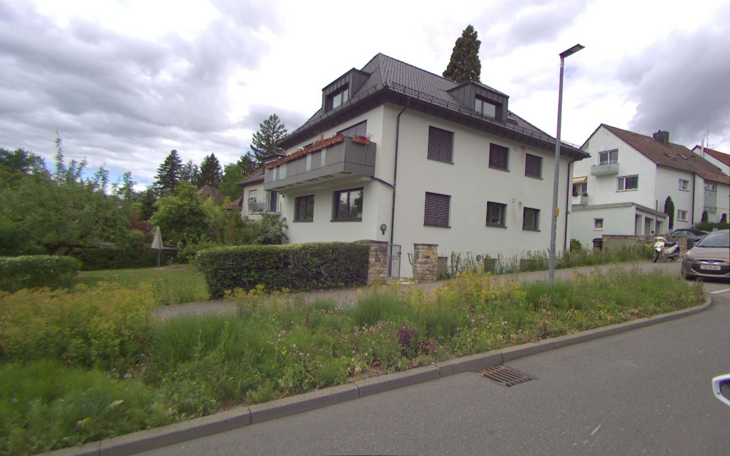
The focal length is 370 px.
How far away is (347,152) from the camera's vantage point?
47.3ft

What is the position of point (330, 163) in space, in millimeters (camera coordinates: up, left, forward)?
(2607, 1486, 15030)

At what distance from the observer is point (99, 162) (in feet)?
36.3

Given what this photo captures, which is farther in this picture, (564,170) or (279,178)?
(564,170)

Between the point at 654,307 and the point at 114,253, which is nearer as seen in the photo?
the point at 654,307

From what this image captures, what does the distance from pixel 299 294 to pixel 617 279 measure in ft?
24.7

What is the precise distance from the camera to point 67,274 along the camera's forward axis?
7.50m

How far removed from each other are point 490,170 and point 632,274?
11.2 metres

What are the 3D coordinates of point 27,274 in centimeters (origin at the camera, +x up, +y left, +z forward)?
(-81, 663, 730)

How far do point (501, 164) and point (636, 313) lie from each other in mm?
13546

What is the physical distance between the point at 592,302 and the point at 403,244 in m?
9.29

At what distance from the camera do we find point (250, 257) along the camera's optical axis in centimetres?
900

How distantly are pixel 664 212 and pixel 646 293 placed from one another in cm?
2901

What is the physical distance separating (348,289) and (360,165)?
657 cm

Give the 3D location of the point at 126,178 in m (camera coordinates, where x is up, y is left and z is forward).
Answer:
(1.52, 7.24, 11.25)

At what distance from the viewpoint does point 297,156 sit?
59.4ft

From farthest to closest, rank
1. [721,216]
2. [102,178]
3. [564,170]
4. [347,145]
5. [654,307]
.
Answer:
1. [721,216]
2. [564,170]
3. [347,145]
4. [102,178]
5. [654,307]

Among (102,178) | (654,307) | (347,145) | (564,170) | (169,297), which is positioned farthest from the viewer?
(564,170)

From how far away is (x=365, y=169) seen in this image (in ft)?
48.9

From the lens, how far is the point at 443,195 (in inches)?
668

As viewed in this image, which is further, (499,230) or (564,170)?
(564,170)

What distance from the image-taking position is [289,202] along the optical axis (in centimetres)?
2260

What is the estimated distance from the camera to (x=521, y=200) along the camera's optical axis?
65.0ft
